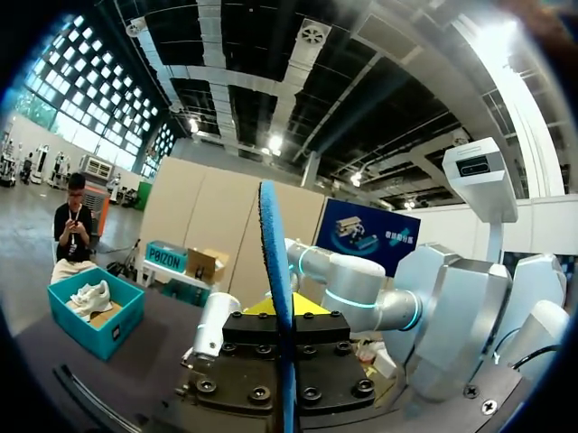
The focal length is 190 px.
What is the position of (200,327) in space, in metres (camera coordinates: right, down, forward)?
(-0.213, 0.259, 0.379)

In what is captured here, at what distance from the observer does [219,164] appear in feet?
26.29

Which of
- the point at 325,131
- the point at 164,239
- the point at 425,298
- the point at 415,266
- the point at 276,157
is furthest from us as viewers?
the point at 276,157

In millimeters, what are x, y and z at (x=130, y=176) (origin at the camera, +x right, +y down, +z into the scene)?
(-6084, -1736, 5396)

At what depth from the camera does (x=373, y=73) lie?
294.2cm

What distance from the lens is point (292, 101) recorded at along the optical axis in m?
4.41

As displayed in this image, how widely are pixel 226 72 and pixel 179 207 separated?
4.07 meters

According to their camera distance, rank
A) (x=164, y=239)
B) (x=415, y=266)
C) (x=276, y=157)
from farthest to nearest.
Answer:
1. (x=276, y=157)
2. (x=164, y=239)
3. (x=415, y=266)

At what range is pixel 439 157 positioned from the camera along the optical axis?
4160 mm

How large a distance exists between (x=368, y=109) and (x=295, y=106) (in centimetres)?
218.7

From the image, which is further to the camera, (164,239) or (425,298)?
(164,239)

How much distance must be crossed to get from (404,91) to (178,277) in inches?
205.39

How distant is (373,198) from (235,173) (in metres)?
7.45

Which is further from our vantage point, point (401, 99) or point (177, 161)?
point (401, 99)

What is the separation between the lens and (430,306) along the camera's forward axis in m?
0.36

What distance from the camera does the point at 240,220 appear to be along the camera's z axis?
228.1 cm

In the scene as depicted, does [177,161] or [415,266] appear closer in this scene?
[415,266]

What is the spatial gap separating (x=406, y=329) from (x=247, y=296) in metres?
2.07

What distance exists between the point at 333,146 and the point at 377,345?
611.0 cm

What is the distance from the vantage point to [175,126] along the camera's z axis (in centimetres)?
715.4

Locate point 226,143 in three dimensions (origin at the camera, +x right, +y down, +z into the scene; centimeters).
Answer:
(-272.3, -343.6, 770.2)

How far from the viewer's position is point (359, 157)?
6.17 metres

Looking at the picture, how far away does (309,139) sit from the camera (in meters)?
6.36
